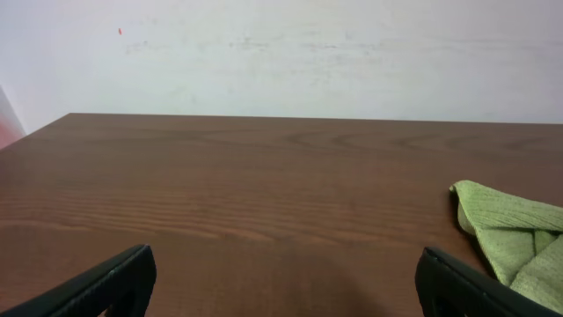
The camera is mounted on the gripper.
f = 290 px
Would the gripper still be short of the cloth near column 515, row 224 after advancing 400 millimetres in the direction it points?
No
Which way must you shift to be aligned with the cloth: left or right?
right
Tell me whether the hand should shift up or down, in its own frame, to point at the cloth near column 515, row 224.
Down
